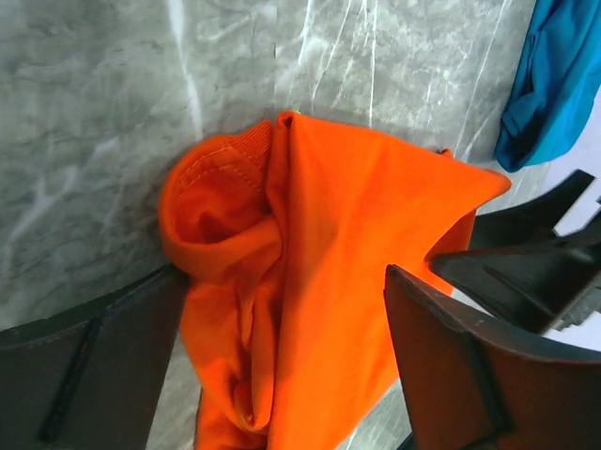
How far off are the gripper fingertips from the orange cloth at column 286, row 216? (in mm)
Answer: About 24 millimetres
